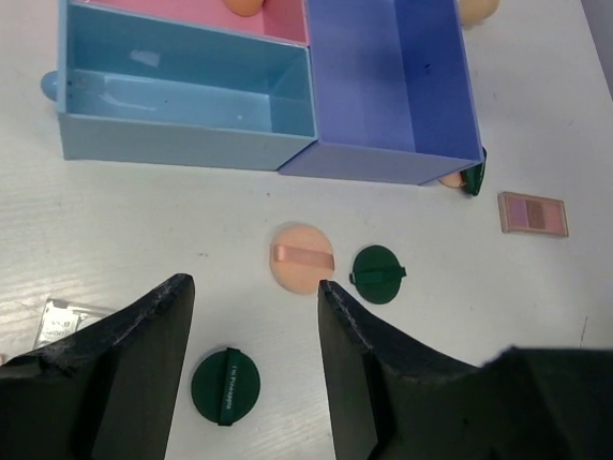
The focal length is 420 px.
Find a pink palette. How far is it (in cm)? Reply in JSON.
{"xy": [538, 214], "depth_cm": 49.1}
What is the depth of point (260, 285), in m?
0.34
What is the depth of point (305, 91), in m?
0.31
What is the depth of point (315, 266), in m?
0.35
